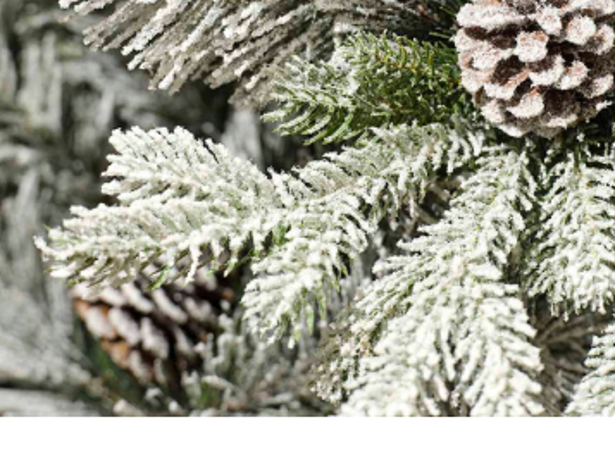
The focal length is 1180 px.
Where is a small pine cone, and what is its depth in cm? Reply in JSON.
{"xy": [540, 47], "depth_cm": 36.9}
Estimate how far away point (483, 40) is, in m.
0.38
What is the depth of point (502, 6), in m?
0.38
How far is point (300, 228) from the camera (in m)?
0.36
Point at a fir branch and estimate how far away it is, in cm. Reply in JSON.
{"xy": [248, 211], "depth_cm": 36.1}
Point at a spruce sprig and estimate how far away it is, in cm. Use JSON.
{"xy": [369, 88], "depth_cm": 38.4}
